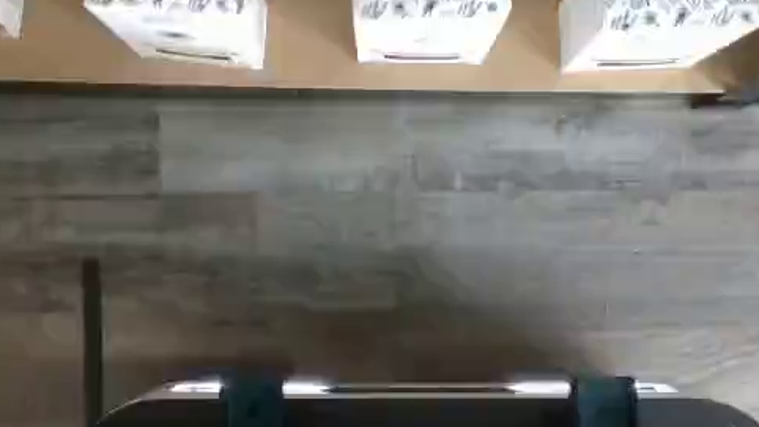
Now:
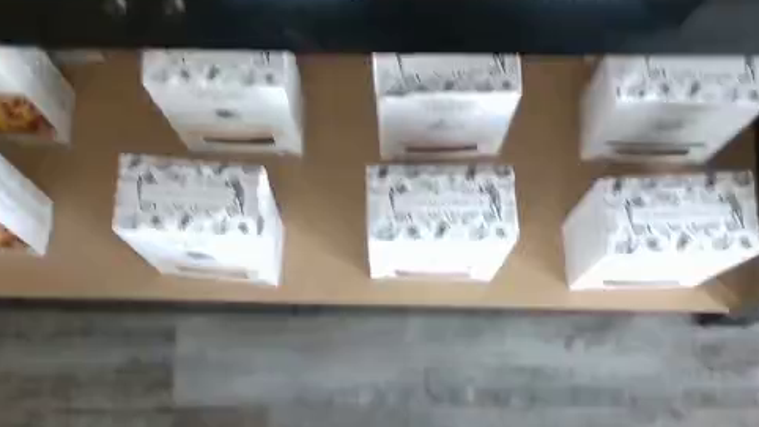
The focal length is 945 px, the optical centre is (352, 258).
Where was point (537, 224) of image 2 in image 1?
[532, 0]
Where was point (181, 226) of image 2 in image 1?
[157, 2]
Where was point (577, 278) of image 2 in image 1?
[570, 58]
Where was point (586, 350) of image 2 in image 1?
[576, 134]
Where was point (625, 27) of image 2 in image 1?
out of view
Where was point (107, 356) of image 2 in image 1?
[91, 142]
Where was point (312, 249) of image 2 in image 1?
[297, 30]
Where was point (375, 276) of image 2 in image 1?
[362, 59]
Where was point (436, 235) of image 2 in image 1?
[425, 12]
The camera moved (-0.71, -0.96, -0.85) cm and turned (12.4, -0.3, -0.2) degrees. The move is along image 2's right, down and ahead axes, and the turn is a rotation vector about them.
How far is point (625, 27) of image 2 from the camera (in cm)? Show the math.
Match in image 1: out of view, so can't triangulate
Depth ≈ 34.2 cm
